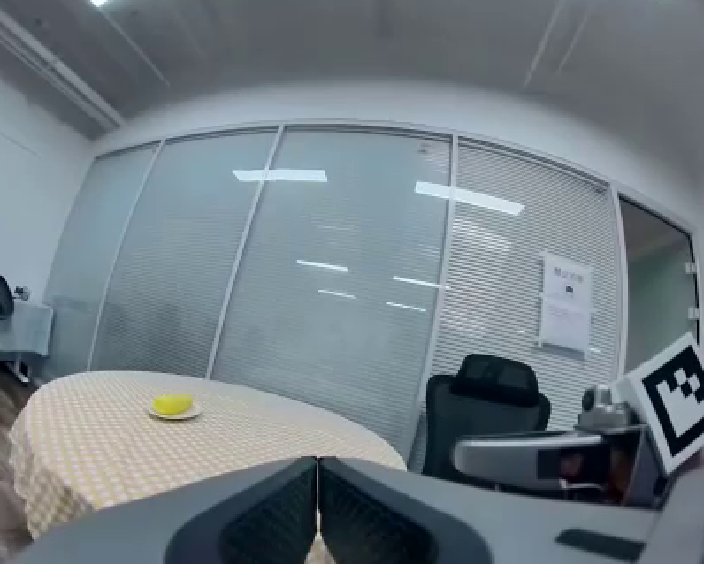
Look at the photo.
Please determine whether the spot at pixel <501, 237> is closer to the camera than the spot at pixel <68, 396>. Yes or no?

No

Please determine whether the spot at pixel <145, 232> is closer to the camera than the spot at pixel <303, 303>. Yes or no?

No

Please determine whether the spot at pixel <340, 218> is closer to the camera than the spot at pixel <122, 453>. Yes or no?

No

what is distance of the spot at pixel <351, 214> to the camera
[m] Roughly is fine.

1.5 m

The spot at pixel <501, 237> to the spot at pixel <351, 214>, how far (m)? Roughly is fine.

0.8 m

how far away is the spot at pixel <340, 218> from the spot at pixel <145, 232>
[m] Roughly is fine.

1.4 m

